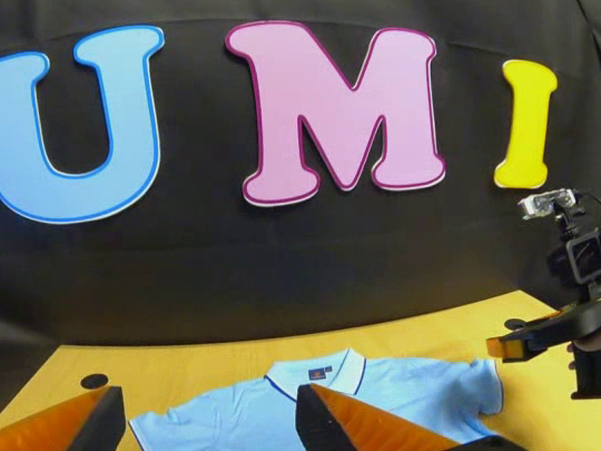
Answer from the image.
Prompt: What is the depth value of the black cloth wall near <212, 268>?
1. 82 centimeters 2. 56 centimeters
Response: 2. 56 centimeters

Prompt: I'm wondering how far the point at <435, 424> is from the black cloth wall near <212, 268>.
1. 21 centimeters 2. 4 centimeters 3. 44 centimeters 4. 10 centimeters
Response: 3. 44 centimeters

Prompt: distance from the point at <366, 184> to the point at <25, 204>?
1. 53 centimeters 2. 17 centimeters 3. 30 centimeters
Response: 1. 53 centimeters

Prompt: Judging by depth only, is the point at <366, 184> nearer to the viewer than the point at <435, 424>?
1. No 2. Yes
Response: 1. No

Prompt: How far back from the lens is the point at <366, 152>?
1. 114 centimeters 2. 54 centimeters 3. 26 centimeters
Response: 2. 54 centimeters

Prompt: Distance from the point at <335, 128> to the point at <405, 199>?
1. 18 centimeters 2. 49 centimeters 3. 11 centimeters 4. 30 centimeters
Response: 1. 18 centimeters

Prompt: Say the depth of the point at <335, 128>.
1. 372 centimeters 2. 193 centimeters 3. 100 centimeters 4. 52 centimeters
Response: 4. 52 centimeters

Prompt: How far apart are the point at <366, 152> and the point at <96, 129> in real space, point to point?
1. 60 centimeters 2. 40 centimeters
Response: 2. 40 centimeters

